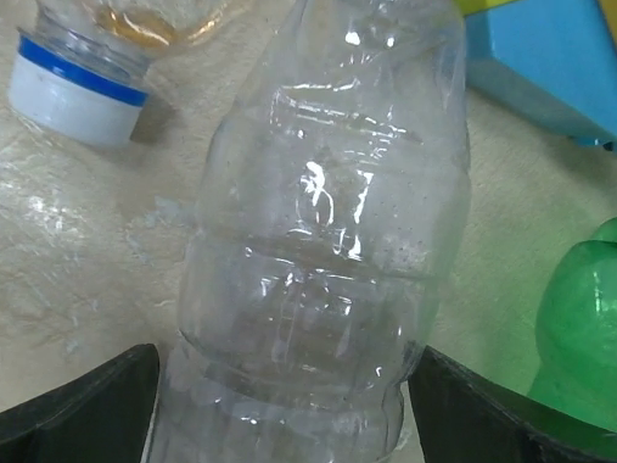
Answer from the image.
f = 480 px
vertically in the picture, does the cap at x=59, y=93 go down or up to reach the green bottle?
down
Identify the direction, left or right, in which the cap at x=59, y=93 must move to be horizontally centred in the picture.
right
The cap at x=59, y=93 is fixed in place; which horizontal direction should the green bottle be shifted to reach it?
left
